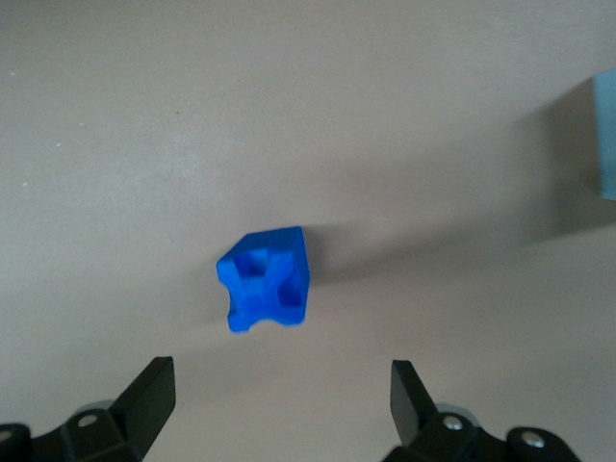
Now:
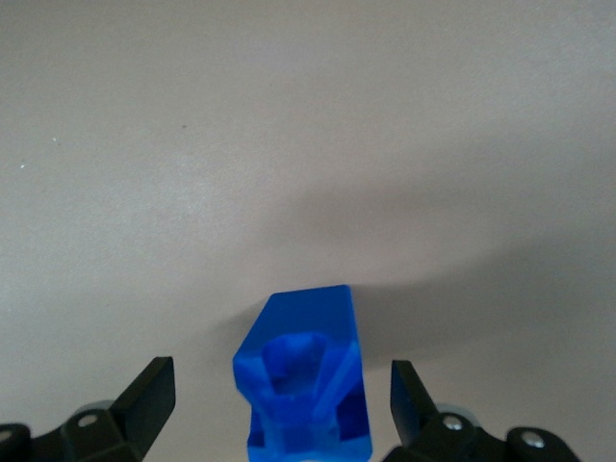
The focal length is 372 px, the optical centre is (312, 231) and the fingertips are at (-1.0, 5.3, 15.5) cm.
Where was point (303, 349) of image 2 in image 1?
[261, 259]
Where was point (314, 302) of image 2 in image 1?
[273, 236]
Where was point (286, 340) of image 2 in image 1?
[250, 254]
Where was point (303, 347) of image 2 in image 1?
[261, 258]
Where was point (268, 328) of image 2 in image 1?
[239, 249]
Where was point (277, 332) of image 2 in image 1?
[244, 249]
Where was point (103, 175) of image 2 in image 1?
[119, 150]
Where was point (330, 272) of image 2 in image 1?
[288, 218]
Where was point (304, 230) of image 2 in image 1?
[268, 188]
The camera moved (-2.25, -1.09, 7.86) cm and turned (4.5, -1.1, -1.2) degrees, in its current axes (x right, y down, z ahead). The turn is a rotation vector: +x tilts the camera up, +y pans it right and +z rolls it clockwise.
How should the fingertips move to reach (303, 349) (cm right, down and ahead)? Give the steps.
Same point in image 1: (261, 259)
Lens distortion: small
Corrected for the turn = (261, 259) rotated by (-4.5, 1.1, 1.2) degrees = (267, 287)
Parallax in y = 287 - 349 = -62 px
Pixels from centre = 287 - 231 = 56 px
Depth = (focal length * move down - pixels from centre * move ahead) / parallax = (372 * (-1.09) - 56 * 7.86) / (-62) = (-405.48 - 440.16) / (-62) = -845.64 / (-62) = 13.6 cm
Right of the camera = (x - centre x) * depth / focal length = (303 - 312) * 13.6 / 372 = -0.3 cm
Down from the camera = (y - centre y) * depth / focal length = (349 - 231) * 13.6 / 372 = 4.3 cm
Offset = (right, down, depth) - fingertips = (-0.3, 4.3, 13.6) - (-1.0, 5.3, 15.5) = (0.7, -1.0, -1.9) cm
Would closing now pinch that exact spot? maybe
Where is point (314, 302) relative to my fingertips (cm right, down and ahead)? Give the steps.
Same point in image 1: (273, 236)
Lens distortion: small
Corrected for the turn = (273, 236) rotated by (-4.5, 1.1, 1.2) degrees = (280, 265)
Parallax in y = 265 - 302 = -37 px
Pixels from centre = 265 - 231 = 34 px
Depth = (focal length * move down - pixels from centre * move ahead) / parallax = (372 * (-1.09) - 34 * 7.86) / (-37) = (-405.48 - 267.24) / (-37) = -672.72 / (-37) = 18.2 cm
Right of the camera = (x - centre x) * depth / focal length = (314 - 312) * 18.2 / 372 = 0.1 cm
Down from the camera = (y - centre y) * depth / focal length = (302 - 231) * 18.2 / 372 = 3.5 cm
Offset = (right, down, depth) - fingertips = (0.1, 3.5, 18.2) - (-1.0, 5.3, 15.5) = (1.1, -1.8, 2.7) cm
Would closing now pinch that exact spot? no
